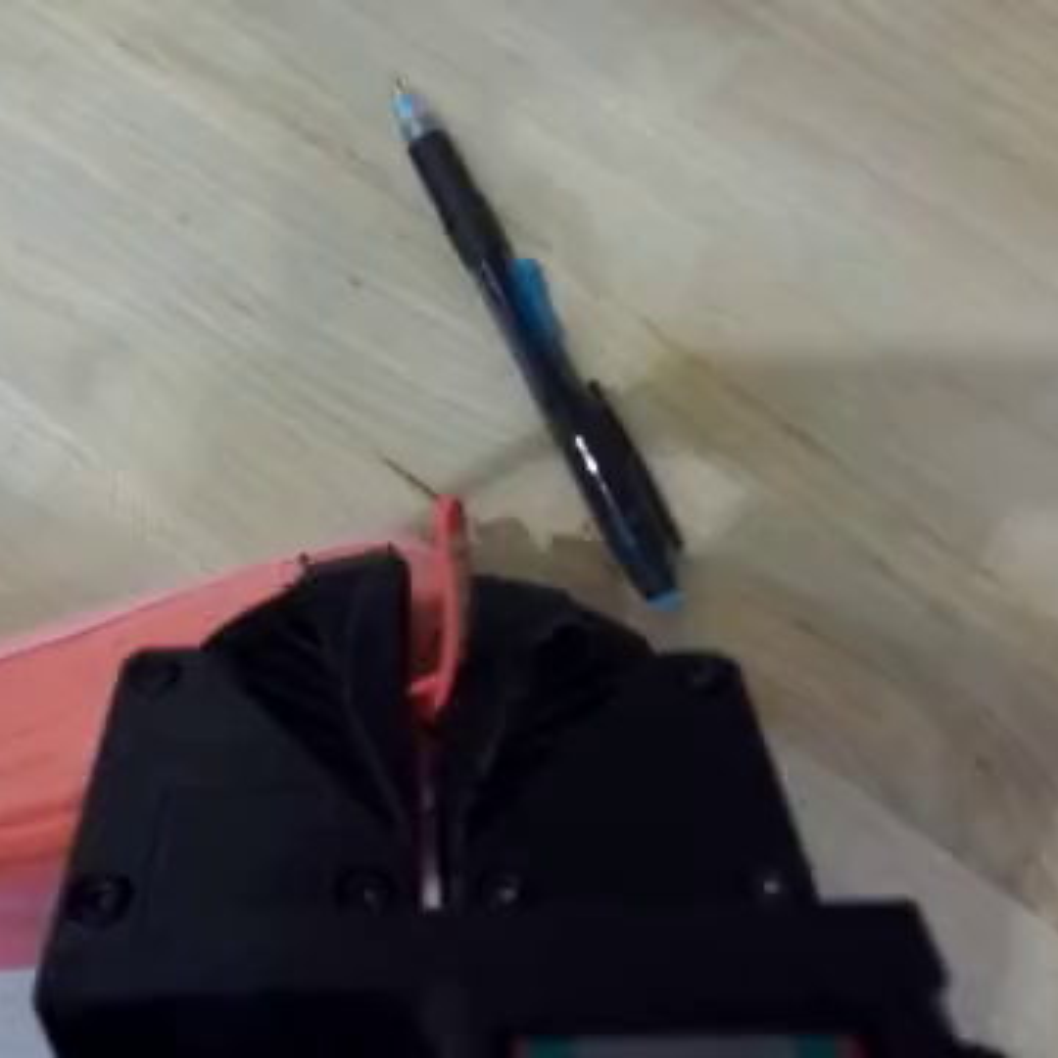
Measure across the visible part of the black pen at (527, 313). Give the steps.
Real size ≈ 14.2 cm
Edges: (415, 96), (675, 600)
Size in the image = √((675 − 415)² + (600 − 96)²) = 567 px
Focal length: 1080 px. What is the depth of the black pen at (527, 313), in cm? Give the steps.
Depth = focal length × real size / size in the image = 1080 × 14.2 / 567 = 27.0 cm
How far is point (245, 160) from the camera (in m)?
0.286
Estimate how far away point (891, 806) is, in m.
0.259
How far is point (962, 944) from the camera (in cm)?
25.7
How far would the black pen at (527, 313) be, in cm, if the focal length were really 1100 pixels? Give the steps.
Depth = focal length × real size / size in the image = 1100 × 14.2 / 567 = 27.5 cm
